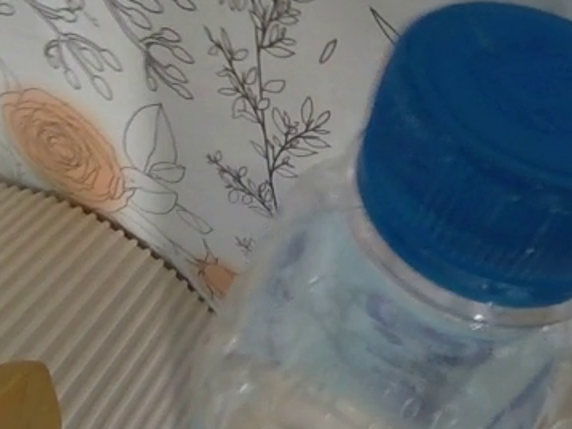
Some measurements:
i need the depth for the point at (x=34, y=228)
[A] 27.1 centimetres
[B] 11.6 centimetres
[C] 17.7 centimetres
C
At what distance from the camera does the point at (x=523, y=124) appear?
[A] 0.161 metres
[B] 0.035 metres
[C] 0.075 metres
C
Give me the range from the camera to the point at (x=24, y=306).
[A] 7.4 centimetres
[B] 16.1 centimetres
B
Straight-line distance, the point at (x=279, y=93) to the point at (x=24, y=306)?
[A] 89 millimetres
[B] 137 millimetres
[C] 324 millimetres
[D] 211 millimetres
A
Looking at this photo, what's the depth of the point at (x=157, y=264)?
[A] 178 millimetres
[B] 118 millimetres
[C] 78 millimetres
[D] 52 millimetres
A
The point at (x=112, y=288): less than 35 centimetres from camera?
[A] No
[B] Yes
B
